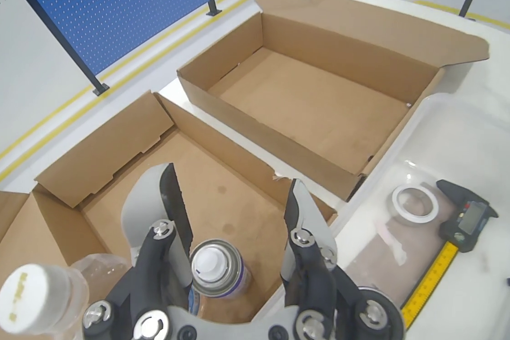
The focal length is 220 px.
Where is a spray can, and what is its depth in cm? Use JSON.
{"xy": [221, 273], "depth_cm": 15.7}
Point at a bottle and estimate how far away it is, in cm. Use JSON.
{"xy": [39, 298], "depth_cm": 8.6}
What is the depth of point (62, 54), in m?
1.643
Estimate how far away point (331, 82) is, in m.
0.368
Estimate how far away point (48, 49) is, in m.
1.564
